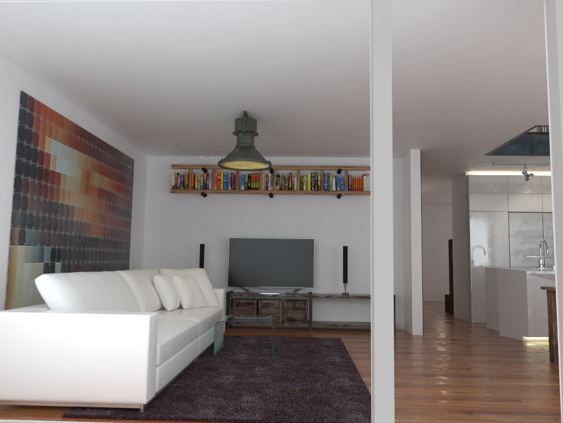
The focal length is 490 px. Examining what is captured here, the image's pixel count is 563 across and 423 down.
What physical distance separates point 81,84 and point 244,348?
9.99 ft

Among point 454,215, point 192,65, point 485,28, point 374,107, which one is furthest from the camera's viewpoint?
point 454,215

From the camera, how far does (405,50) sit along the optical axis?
3615mm

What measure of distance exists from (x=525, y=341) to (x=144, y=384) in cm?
499

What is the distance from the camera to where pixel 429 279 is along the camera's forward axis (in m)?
12.6

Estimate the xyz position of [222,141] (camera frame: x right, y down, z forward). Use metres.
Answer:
(-0.78, -0.92, 6.47)

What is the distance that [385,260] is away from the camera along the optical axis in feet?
7.28

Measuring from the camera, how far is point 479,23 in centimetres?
319

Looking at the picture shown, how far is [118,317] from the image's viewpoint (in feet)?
9.78

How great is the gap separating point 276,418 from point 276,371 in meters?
1.24

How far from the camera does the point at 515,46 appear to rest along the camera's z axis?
11.6ft

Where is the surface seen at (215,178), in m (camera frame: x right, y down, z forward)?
(-0.97, -0.48, 7.20)

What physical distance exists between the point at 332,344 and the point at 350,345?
9.1 inches

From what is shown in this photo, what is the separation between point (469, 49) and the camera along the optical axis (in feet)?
11.8

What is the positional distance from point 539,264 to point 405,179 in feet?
7.00

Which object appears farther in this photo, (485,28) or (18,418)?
(485,28)

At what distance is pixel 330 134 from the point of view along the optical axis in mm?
6001

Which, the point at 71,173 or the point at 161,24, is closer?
the point at 161,24

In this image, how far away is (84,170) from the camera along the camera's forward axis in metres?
5.28

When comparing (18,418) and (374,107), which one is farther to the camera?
(18,418)

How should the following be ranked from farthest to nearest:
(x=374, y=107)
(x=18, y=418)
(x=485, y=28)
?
1. (x=485, y=28)
2. (x=18, y=418)
3. (x=374, y=107)

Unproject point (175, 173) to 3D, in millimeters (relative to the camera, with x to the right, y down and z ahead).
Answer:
(-1566, -565, 7212)

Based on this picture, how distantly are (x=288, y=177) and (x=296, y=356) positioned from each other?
306cm
